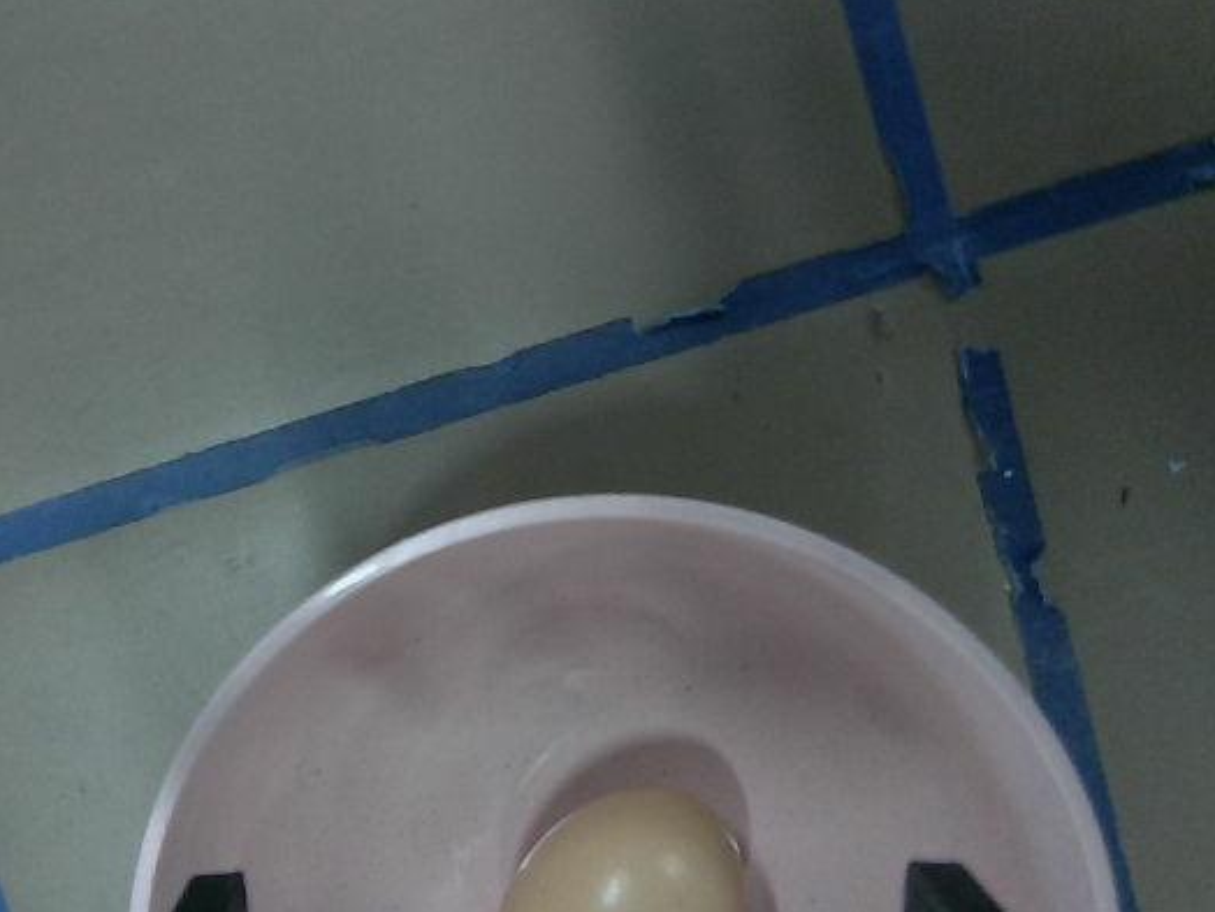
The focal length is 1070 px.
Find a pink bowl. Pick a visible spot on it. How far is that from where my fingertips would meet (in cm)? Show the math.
Where the fingertips would meet: at (567, 897), depth ≈ 16.0 cm
Pink bowl: at (536, 657), depth ≈ 21.9 cm
Forward = object depth - fingertip depth = 21.9 - 16.0 = 5.9 cm
Right of the fingertips ≈ -0.2 cm
Down from the fingertips ≈ -2.8 cm
Straight-line distance = sqrt(forward^2 + right^2 + down^2) = sqrt(5.9^2 + (-0.2)^2 + (-2.8)^2) = 6.5 cm
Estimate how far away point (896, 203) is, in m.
0.211
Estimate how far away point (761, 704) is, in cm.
21.6
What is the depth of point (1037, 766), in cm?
17.6
